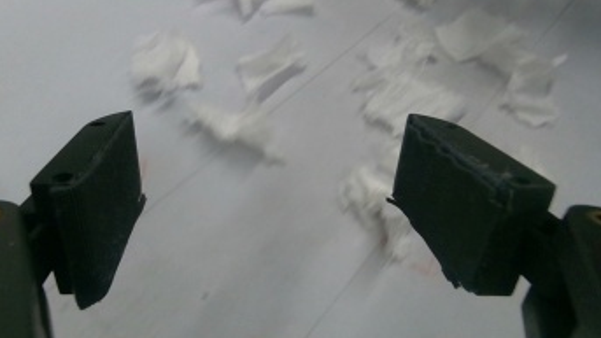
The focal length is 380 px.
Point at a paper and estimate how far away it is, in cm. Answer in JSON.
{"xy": [239, 126], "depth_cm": 21.7}
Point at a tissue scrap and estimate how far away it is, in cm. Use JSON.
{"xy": [272, 65], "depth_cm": 24.5}
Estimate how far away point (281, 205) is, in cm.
19.2
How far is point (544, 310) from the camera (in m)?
0.07
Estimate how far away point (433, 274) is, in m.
0.17
